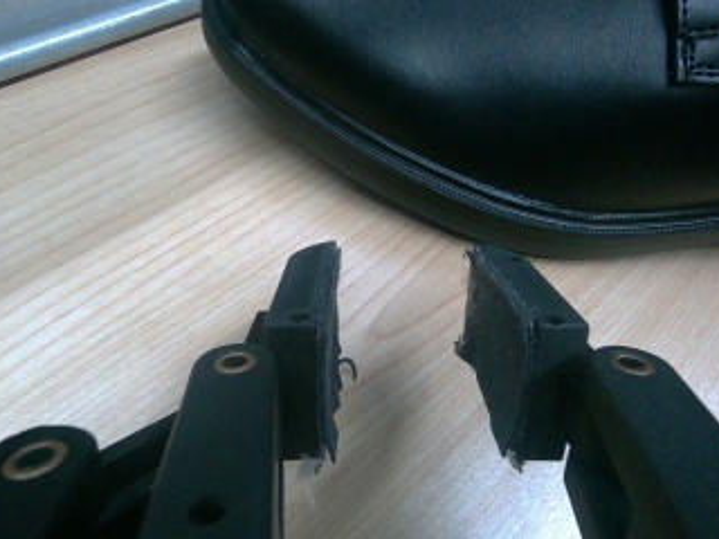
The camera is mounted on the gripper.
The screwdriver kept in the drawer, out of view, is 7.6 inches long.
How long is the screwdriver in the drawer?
7.6 inches

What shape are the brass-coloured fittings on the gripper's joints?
Round, like rings

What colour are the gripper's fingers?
Black

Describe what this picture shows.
A two-fingered robot gripper with worn pads is open above a pale wood-grain surface, facing a shiny, dark, leather-like item with a rounded edge.

As seen in the photo, which lies farther from the camera: pixel [643, 176] or pixel [551, 275]? Use a full sentence.
Between pixel [643, 176] and pixel [551, 275], the greater distance from the camera belongs to pixel [551, 275].

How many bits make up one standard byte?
Eight

